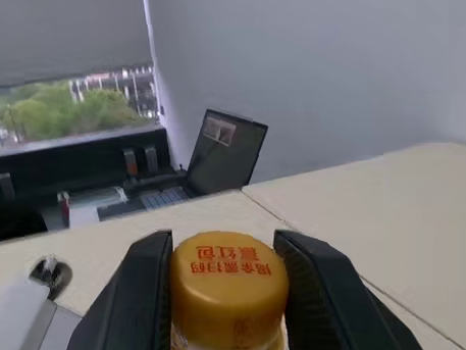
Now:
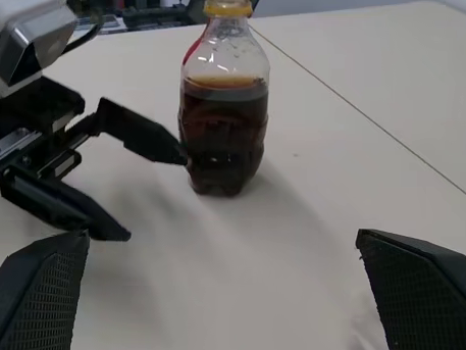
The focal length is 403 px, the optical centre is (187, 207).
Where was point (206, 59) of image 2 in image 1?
hidden
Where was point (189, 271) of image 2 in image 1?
out of view
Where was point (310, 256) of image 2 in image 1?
out of view
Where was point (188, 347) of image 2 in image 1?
out of view
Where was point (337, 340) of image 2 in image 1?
out of view
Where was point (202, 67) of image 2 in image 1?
hidden
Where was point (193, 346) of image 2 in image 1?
out of view
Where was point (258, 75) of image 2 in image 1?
hidden
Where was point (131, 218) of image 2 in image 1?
out of view
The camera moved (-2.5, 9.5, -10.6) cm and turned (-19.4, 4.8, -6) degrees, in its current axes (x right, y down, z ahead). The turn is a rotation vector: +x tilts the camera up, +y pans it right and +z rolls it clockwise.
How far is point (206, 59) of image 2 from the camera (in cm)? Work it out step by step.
In image 1: hidden, so can't triangulate
Depth by eye ≈ 28.1 cm
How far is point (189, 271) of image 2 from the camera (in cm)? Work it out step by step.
In image 1: out of view, so can't triangulate
Depth by eye ≈ 26.9 cm
